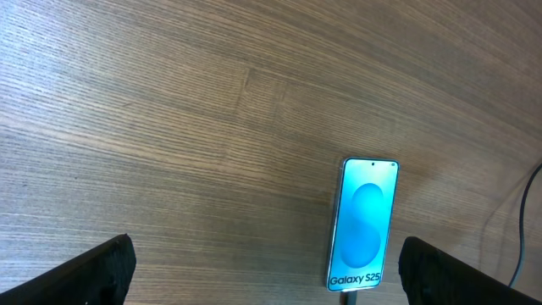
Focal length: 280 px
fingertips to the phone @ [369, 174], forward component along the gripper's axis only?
17.5 cm

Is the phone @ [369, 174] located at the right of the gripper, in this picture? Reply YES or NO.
YES

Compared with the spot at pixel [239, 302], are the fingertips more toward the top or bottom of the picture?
top

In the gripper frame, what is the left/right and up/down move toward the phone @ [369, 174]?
right: 10.2 cm / down: 7.3 cm

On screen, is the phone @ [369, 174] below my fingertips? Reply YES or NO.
NO

